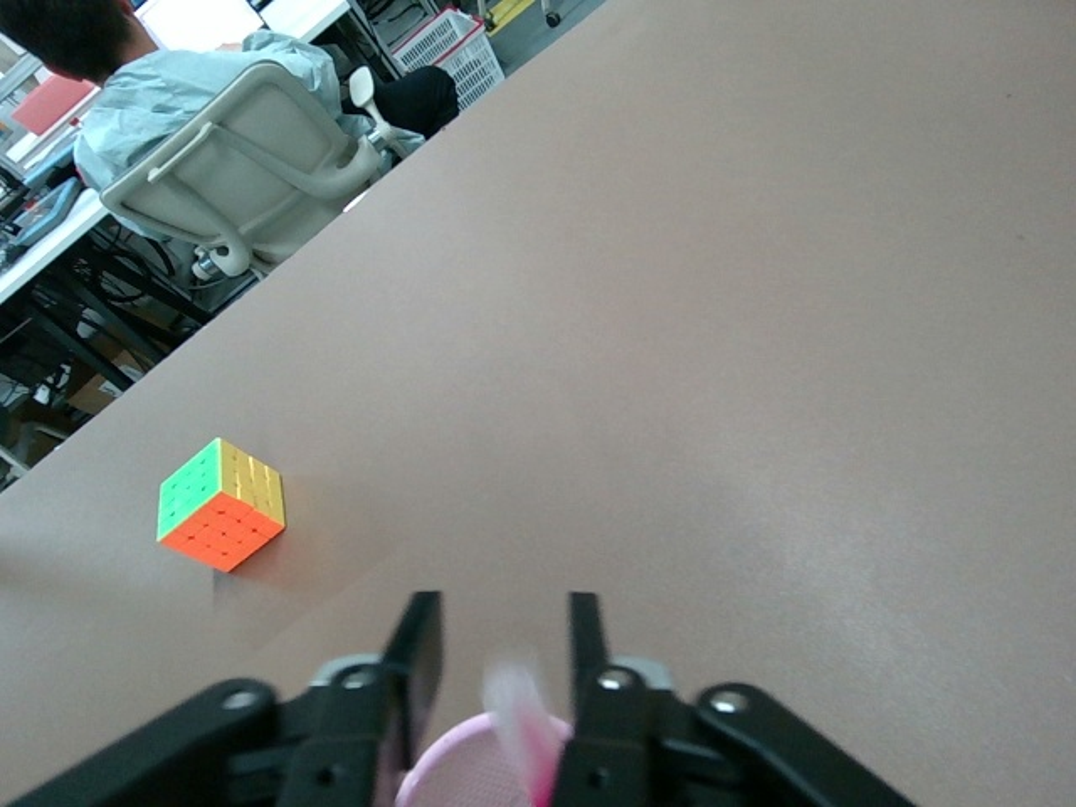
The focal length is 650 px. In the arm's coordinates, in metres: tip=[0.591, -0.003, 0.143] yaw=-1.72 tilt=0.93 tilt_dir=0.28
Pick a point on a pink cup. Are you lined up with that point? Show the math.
Pink cup: at (488, 765)
Where the gripper would land if lowered vertically: (690, 771)
Offset right in the picture ≈ -0.049 m
Offset up in the picture ≈ -0.005 m
Picture right, in the arm's axes = (cos(yaw), sin(yaw)) = (cos(-1.72), sin(-1.72)) = (-0.149, -0.989)
Picture up, in the arm's axes = (-sin(yaw), cos(yaw)) = (0.989, -0.149)
Move = offset right × picture right + offset up × picture up = -0.049 × (-0.149, -0.989) + (-0.005) × (0.989, -0.149) = (0.002, 0.049) m
Target = tip + move = (0.591, -0.003) + (0.002, 0.049) = (0.593, 0.046) m
Distance to move = √(0.002² + 0.049²) = 0.049 m
Lined up (within 0.02 m)? 0.049 ≥ 0.02, so no
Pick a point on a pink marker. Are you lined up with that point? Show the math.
Pink marker: at (525, 725)
Where the gripper would land if lowered vertically: (690, 771)
Offset right in the picture ≈ -0.021 m
Offset up in the picture ≈ -0.002 m
Picture right, in the arm's axes = (cos(yaw), sin(yaw)) = (cos(-1.72), sin(-1.72)) = (-0.149, -0.989)
Picture up, in the arm's axes = (-sin(yaw), cos(yaw)) = (0.989, -0.149)
Move = offset right × picture right + offset up × picture up = -0.021 × (-0.149, -0.989) + (-0.002) × (0.989, -0.149) = (0.001, 0.021) m
Target = tip + move = (0.591, -0.003) + (0.001, 0.021) = (0.592, 0.018) m
Distance to move = √(0.001² + 0.021²) = 0.021 m
Lined up (within 0.02 m)? 0.021 ≥ 0.02, so no
